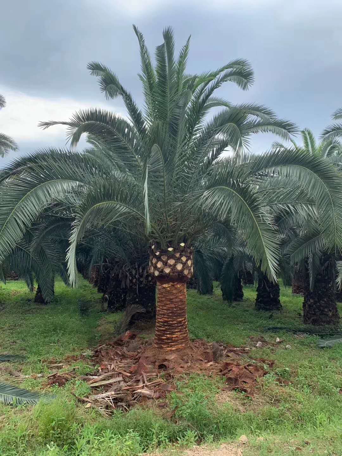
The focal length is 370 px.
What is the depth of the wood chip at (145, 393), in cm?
539.5
